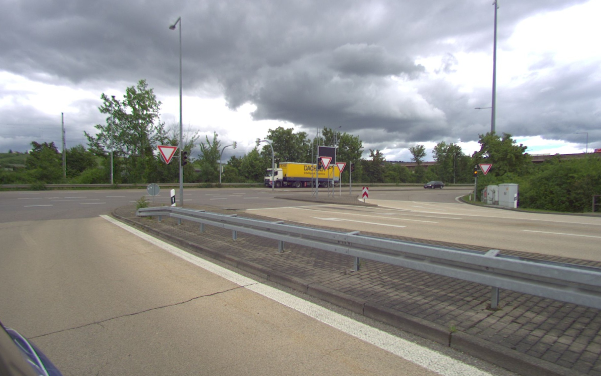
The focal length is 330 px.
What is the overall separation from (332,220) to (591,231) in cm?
803

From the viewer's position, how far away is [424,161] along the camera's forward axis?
79943 millimetres

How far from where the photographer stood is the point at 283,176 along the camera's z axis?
5438 cm

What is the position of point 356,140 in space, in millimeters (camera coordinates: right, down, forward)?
(11140, -9183, 66165)

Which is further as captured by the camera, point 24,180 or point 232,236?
point 24,180

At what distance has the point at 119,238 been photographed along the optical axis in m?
9.45

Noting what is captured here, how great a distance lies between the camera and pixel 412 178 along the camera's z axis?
77.8m

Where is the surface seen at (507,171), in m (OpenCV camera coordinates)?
(20.79, -1.64, 33.39)

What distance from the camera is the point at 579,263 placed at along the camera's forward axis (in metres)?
5.20

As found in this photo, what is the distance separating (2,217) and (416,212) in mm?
19316

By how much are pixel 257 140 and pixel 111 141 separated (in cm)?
1980

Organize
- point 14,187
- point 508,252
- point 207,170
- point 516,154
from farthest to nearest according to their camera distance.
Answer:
point 207,170, point 14,187, point 516,154, point 508,252

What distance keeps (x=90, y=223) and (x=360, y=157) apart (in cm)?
5959

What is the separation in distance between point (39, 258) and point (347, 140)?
61395 millimetres

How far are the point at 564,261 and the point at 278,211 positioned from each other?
534 inches

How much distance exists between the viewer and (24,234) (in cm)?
1014

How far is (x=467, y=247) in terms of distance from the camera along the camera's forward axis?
6.62m

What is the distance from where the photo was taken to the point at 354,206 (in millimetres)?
20585

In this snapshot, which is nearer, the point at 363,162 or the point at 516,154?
the point at 516,154

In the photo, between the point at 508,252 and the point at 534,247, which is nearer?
the point at 508,252

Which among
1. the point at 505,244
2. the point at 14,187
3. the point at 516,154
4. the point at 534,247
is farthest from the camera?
the point at 14,187

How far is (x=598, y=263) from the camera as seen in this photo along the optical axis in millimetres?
5200

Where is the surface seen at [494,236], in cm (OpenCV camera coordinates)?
(513, 124, 880)
